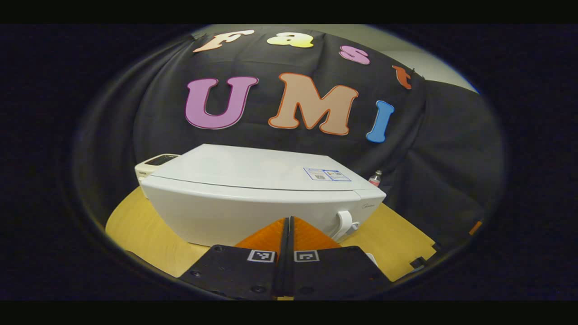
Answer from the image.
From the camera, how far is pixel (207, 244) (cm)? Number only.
18.9

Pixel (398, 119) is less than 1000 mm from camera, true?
Yes.

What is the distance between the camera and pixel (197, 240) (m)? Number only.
0.182

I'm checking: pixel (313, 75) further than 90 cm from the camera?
No.

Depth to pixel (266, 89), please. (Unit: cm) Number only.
47.3

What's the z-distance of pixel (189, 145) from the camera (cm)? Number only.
50.0

